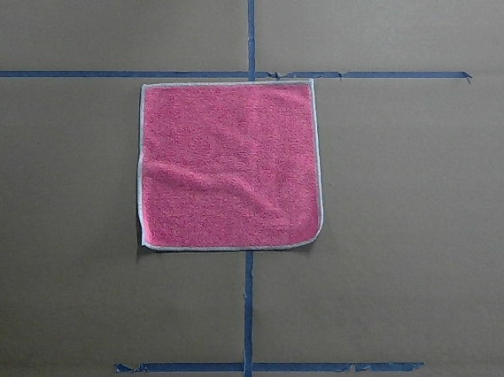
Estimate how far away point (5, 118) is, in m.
0.87
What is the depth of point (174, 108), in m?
0.87
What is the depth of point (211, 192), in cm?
82.9
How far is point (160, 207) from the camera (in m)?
0.82
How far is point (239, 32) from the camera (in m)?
0.93
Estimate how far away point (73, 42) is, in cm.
91.6
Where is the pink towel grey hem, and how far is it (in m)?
(223, 165), 0.846 m
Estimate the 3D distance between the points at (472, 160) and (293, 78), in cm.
27.5
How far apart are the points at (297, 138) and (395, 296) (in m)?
0.25
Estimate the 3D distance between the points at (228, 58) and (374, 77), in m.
0.21
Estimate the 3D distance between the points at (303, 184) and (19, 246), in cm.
38.1
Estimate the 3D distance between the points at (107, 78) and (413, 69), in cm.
44.2
